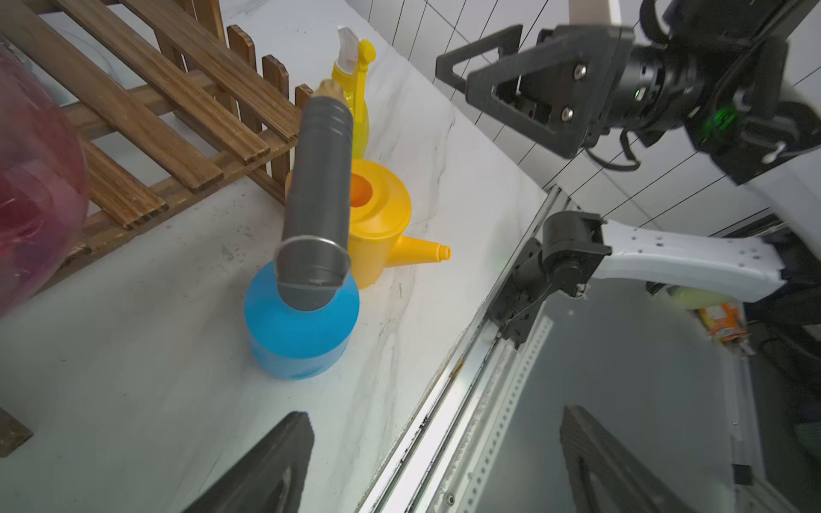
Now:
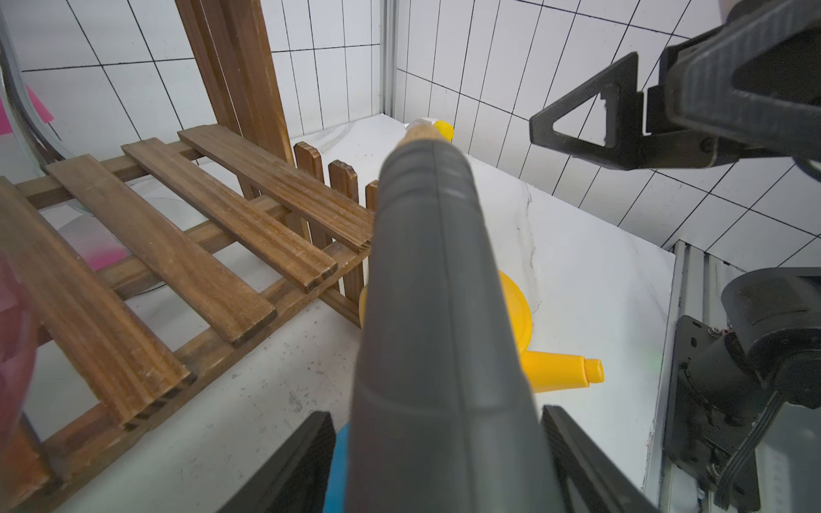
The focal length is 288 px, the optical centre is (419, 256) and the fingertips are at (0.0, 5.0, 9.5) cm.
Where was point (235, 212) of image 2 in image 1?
[175, 83]
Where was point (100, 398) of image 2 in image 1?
[102, 207]
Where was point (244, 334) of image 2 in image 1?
[201, 185]
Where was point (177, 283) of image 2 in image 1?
[137, 138]
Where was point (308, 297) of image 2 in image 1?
[246, 169]
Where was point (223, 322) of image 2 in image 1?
[183, 174]
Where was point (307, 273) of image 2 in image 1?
[246, 150]
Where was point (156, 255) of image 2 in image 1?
[110, 109]
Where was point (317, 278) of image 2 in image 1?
[253, 155]
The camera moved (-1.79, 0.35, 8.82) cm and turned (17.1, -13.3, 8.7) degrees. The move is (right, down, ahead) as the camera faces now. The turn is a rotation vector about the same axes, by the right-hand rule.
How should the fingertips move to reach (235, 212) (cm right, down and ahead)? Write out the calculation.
In image 1: (175, 83)
Lens distortion: small
With the camera's turn undone = (175, 83) rotated by (-17.1, 13.3, -8.7) degrees = (277, 225)
Parallax in x = 277 - 235 = 42 px
Pixels from centre = 277 - 419 = -142 px
Depth = (focal length · move right - pixels from centre · move ahead) / parallax = (288 · (-1.79) - (-142) · 8.82) / 42 = (-515.52 - (-1252.44)) / 42 = 736.92 / 42 = 17.5 cm
Right of the camera ≈ -11.2 cm
Down from the camera ≈ -2.5 cm
From the fingertips = (right, down, depth) - fingertips = (-11.2, -2.5, 17.5) - (0.0, 5.0, 9.5) = (-11.2, -7.5, 8.0) cm
Would the fingertips close on that exact spot? no
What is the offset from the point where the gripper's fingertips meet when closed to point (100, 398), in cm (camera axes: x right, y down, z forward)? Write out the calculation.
In image 1: (102, 207)
Lens distortion: small
With the camera's turn undone = (102, 207) rotated by (-17.1, 13.3, -8.7) degrees = (221, 331)
Parallax in x = 221 - 100 = 121 px
Pixels from centre = 221 - 419 = -198 px
Depth = (focal length · move right - pixels from centre · move ahead) / parallax = (288 · (-1.79) - (-198) · 8.82) / 121 = (-515.52 - (-1746.36)) / 121 = 1230.84 / 121 = 10.2 cm
Right of the camera ≈ -11.4 cm
Down from the camera ≈ 4.7 cm
From the fingertips = (right, down, depth) - fingertips = (-11.4, 4.7, 10.2) - (0.0, 5.0, 9.5) = (-11.4, -0.3, 0.7) cm
Would the fingertips close on that exact spot? no
